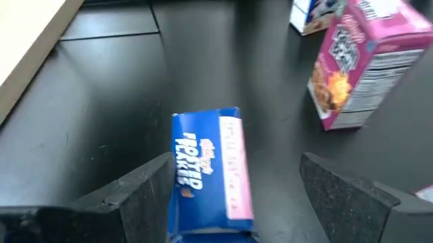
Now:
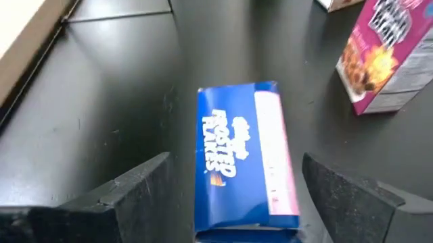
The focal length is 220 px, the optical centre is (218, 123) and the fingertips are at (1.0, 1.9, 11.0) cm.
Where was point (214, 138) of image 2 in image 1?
[185, 157]
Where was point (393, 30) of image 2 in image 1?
[348, 59]
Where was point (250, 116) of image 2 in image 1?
[215, 138]
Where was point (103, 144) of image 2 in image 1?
[90, 158]
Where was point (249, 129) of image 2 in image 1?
[214, 149]
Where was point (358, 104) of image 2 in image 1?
[326, 121]
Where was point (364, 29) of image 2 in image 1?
[326, 56]
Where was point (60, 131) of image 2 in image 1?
[47, 146]
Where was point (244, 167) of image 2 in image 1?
[209, 181]
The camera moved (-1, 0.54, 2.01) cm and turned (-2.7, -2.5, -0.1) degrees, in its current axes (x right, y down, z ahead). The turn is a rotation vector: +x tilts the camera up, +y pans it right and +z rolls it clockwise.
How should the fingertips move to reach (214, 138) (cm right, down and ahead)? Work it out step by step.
Match in image 1: (185, 157)
Lens distortion: small
Without the rotation = (185, 157) rotated by (2.7, 2.5, 0.1) degrees = (195, 146)
Parallax in x = 195 - 214 = -19 px
Pixels from centre = 195 - 218 = -23 px
Depth = (focal length * move right - pixels from centre * move ahead) / parallax = (220 * (-1) - (-23) * 2.01) / (-19) = (-220 - (-46.23)) / (-19) = -173.77 / (-19) = 9.1 cm
Right of the camera = (x - centre x) * depth / focal length = (214 - 218) * 9.1 / 220 = -0.2 cm
Down from the camera = (y - centre y) * depth / focal length = (138 - 123) * 9.1 / 220 = 0.6 cm
Offset = (right, down, depth) - fingertips = (-0.2, 0.6, 9.1) - (1.0, 1.9, 11.0) = (-1.2, -1.3, -1.9) cm
Between the fingers? no
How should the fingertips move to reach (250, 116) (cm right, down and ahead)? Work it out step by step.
Match in image 1: (215, 138)
Lens distortion: small
Without the rotation = (215, 138) rotated by (2.7, 2.5, 0.1) degrees = (225, 128)
Parallax in x = 225 - 250 = -25 px
Pixels from centre = 225 - 218 = 7 px
Depth = (focal length * move right - pixels from centre * move ahead) / parallax = (220 * (-1) - 7 * 2.01) / (-25) = (-220 - 14.07) / (-25) = -234.07 / (-25) = 9.4 cm
Right of the camera = (x - centre x) * depth / focal length = (250 - 218) * 9.4 / 220 = 1.4 cm
Down from the camera = (y - centre y) * depth / focal length = (116 - 123) * 9.4 / 220 = -0.3 cm
Offset = (right, down, depth) - fingertips = (1.4, -0.3, 9.4) - (1.0, 1.9, 11.0) = (0.4, -2.2, -1.6) cm
Between the fingers? no
